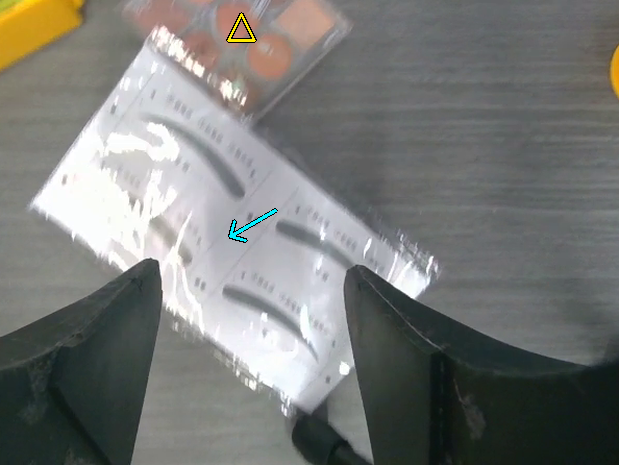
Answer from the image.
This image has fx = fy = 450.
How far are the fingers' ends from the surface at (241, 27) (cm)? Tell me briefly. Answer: About 10.5 cm from the surface at (241, 27).
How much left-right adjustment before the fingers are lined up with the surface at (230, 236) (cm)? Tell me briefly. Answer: Something like 0.9 cm left.
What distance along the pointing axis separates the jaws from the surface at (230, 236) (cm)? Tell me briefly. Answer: Around 3.6 cm to go.
